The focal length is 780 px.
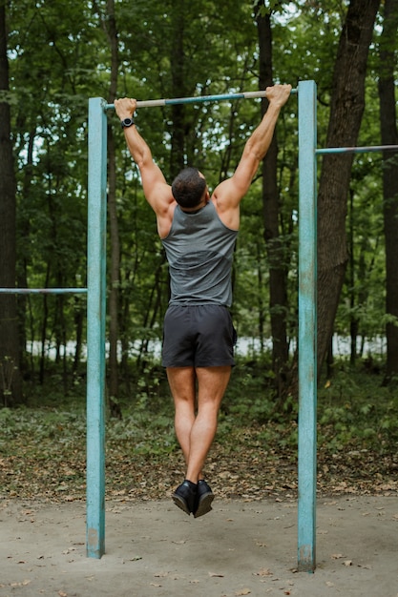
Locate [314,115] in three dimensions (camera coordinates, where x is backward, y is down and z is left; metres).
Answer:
(-4.75, -1.12, -0.71)

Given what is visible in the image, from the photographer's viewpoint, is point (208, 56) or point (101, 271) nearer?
point (101, 271)

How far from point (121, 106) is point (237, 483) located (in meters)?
4.02

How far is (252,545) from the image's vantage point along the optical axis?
5.22m

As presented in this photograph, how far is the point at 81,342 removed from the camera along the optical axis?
18.7m

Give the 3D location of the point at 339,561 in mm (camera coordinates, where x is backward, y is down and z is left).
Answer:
(-4812, 1628, -869)

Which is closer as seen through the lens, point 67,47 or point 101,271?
point 101,271

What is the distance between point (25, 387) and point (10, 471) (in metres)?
9.11

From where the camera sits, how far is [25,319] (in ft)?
59.2

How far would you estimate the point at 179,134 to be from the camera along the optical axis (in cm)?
1559

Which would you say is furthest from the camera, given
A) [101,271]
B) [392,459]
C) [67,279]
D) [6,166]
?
[67,279]

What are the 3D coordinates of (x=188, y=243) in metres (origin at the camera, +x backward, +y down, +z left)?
(-4.64, -0.33, 0.06)

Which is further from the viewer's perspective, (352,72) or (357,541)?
(352,72)

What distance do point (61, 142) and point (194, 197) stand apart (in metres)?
11.7

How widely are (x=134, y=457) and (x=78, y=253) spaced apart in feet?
26.8

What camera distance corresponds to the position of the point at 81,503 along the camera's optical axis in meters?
6.86

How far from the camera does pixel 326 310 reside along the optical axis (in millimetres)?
9242

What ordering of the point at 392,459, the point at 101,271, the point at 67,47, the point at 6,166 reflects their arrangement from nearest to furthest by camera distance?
the point at 101,271 < the point at 392,459 < the point at 6,166 < the point at 67,47

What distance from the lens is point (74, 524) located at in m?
5.94

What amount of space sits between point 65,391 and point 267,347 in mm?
7726

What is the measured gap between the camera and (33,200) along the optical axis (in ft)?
51.7

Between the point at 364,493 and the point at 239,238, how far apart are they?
15.2 metres

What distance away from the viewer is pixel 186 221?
464 centimetres
